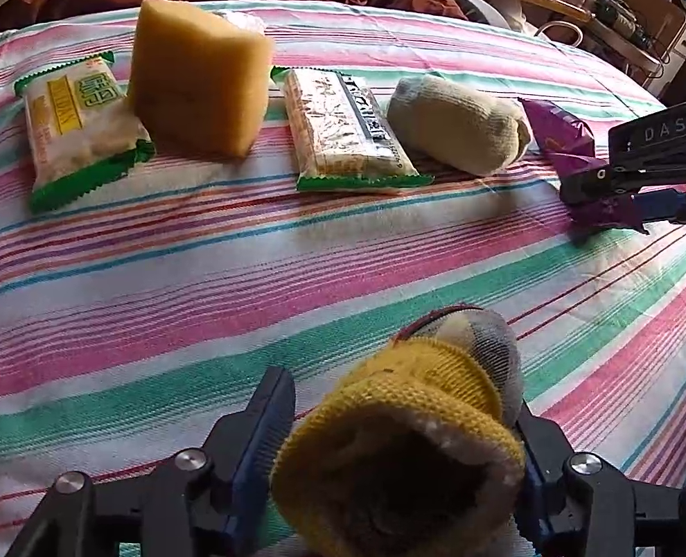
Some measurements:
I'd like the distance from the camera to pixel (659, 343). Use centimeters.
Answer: 17.3 centimeters
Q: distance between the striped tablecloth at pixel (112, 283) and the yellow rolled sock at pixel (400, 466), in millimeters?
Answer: 110 millimeters
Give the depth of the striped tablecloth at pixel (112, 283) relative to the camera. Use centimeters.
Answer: 13.2 centimeters
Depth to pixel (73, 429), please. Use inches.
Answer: 3.9 inches
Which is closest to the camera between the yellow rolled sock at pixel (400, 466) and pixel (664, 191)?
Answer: the yellow rolled sock at pixel (400, 466)
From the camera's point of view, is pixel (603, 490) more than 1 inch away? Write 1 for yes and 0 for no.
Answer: 1
